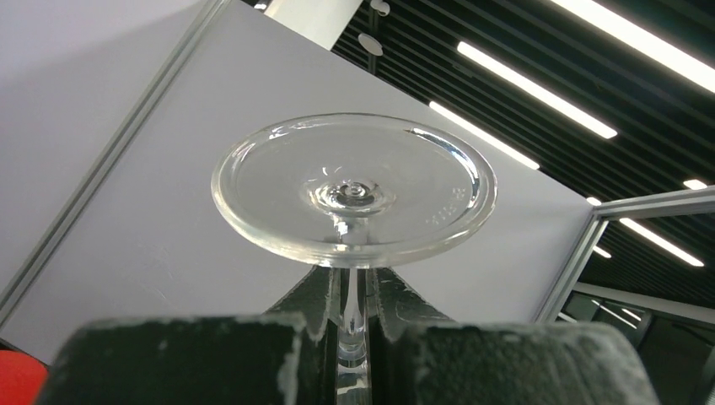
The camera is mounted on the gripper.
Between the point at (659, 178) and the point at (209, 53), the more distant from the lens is the point at (659, 178).
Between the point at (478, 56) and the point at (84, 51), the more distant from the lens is the point at (478, 56).
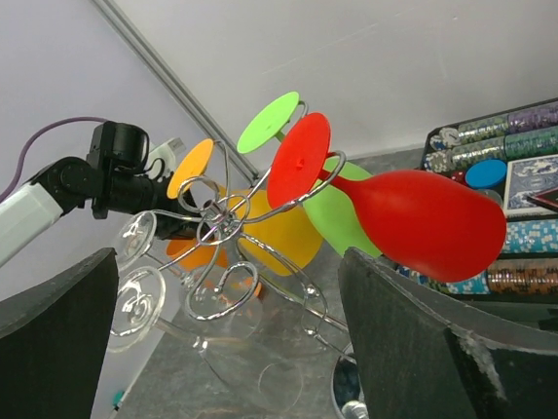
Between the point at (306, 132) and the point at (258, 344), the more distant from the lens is the point at (258, 344).
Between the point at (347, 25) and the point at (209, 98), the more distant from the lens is the point at (209, 98).
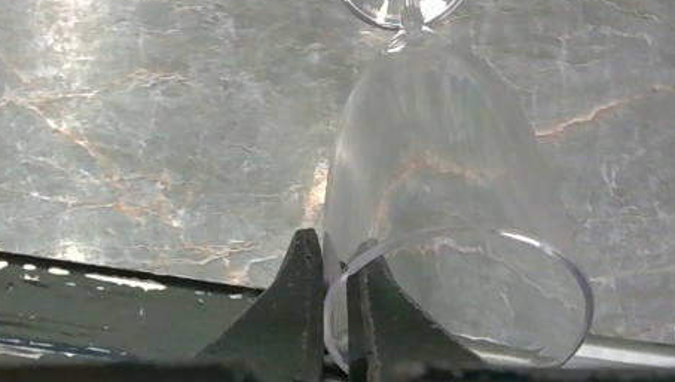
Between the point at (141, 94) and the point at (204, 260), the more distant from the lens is the point at (204, 260).
